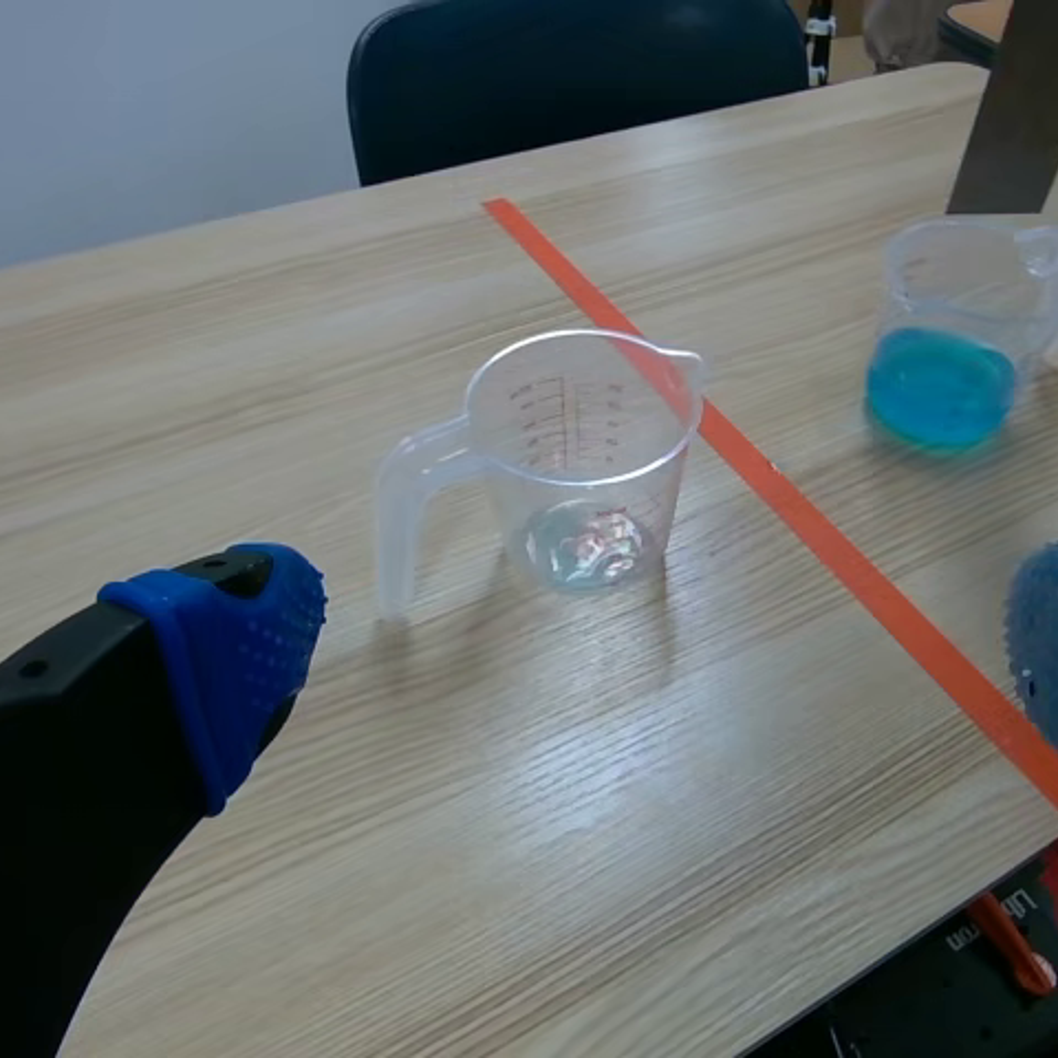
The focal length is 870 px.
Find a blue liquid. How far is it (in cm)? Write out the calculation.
Position in the image: (940, 386)
Edges: (872, 367), (1006, 412)
Apparent size = √((1006 − 872)² + (412 − 367)²) = 141 px
Actual size ≈ 7.1 cm
Depth = focal length × actual size / apparent size = 870 × 7.1 / 141 = 43.8 cm
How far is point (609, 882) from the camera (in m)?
0.308
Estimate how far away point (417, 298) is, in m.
0.552
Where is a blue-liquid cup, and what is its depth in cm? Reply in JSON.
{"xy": [990, 296], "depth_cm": 46.3}
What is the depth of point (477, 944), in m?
0.294
